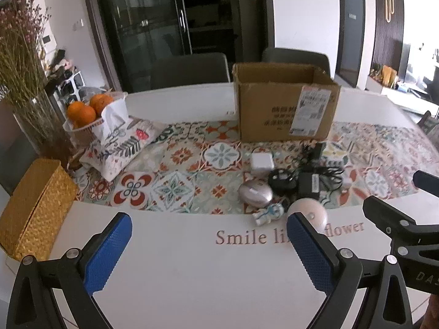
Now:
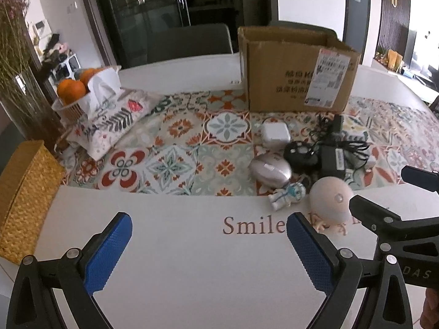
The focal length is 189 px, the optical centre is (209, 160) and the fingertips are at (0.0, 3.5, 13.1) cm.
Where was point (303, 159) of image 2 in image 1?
[283, 184]
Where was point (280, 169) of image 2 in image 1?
[262, 192]
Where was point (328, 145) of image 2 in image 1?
[306, 171]
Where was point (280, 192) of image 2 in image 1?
[262, 211]
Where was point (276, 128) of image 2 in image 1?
[262, 157]
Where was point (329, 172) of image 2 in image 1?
[305, 194]
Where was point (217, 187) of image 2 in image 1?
[212, 206]
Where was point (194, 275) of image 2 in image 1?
[191, 276]
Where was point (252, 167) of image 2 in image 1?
[240, 191]
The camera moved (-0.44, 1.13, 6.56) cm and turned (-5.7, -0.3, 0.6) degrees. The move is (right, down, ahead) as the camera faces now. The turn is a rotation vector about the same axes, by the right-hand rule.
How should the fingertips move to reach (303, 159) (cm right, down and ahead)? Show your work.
In image 1: (283, 184)
Lens distortion: too large to triangulate
Depth by eye ≈ 25.6 cm
Right of the camera ≈ 14.0 cm
Down from the camera ≈ -0.2 cm
From the fingertips = (right, down, depth) - fingertips = (14.0, -0.2, 25.6) - (0.0, 3.5, 13.1) = (14.0, -3.7, 12.5) cm
Between the fingers? no
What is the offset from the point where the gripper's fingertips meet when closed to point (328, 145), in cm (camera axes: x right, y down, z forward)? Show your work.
In image 1: (306, 171)
Lens distortion: too large to triangulate
Depth by eye ≈ 27.2 cm
Right of the camera ≈ 20.0 cm
Down from the camera ≈ -2.6 cm
From the fingertips = (right, down, depth) - fingertips = (20.0, -2.6, 27.2) - (0.0, 3.5, 13.1) = (20.0, -6.1, 14.1) cm
Between the fingers? no
